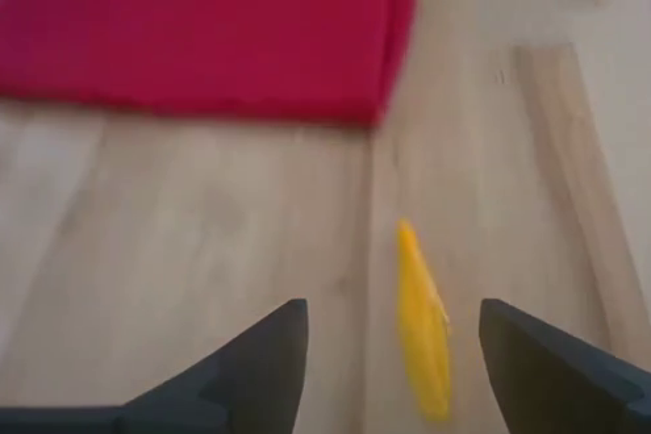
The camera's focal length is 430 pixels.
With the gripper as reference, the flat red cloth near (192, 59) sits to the left.
